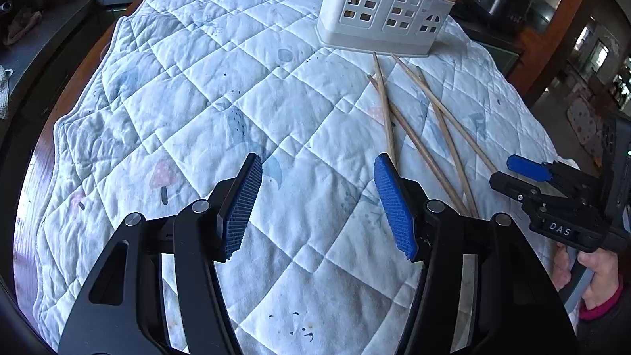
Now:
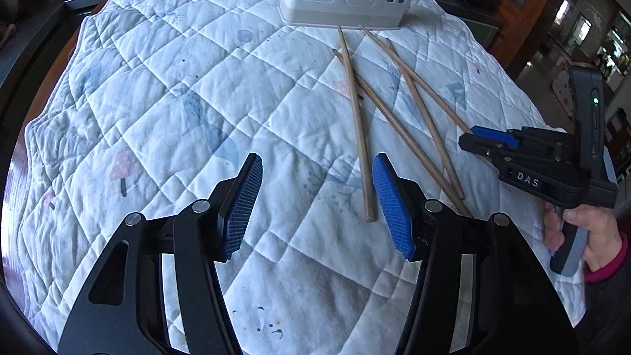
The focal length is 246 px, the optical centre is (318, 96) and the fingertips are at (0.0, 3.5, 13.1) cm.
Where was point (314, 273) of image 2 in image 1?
[345, 284]
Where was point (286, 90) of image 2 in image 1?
[326, 113]
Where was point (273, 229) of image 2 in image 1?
[311, 243]
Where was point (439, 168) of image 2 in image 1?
[459, 194]
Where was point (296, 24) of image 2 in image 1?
[333, 46]
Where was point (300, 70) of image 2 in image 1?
[338, 94]
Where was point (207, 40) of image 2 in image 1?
[248, 56]
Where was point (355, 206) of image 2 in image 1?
[384, 225]
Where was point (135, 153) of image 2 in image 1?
[177, 163]
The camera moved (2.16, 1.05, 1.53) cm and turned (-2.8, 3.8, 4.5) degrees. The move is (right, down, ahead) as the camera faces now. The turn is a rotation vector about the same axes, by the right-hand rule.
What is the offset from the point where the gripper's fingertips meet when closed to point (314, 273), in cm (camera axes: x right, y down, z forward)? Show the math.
Match in image 1: (345, 284)
Lens distortion: too large to triangulate
Depth ≈ 12.0 cm
Right of the camera ≈ -0.2 cm
Down from the camera ≈ 10.8 cm
Offset = (right, down, depth) - fingertips = (-0.2, 10.8, 12.0) - (0.0, 3.5, 13.1) = (-0.2, 7.3, -1.1) cm
Is that point where the fingertips would close? no
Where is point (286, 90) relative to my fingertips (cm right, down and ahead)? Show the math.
Match in image 1: (326, 113)
Lens distortion: small
Corrected for the turn = (326, 113) rotated by (2.8, -3.8, -4.5) degrees = (311, 101)
Disparity in x = 311 - 286 = 25 px
Pixels from centre = 311 - 318 = -7 px
Depth = (focal length × move right - pixels from centre × move ahead) / disparity = (246 × 2.16 - (-7) × 1.53) / 25 = (531.36 - (-10.71)) / 25 = 542.07 / 25 = 21.7 cm
Right of the camera = (x - centre x) × depth / focal length = (286 - 318) × 21.7 / 246 = -2.8 cm
Down from the camera = (y - centre y) × depth / focal length = (90 - 96) × 21.7 / 246 = -0.5 cm
Offset = (right, down, depth) - fingertips = (-2.8, -0.5, 21.7) - (0.0, 3.5, 13.1) = (-2.8, -4.0, 8.6) cm
Is that point where the fingertips would close? no
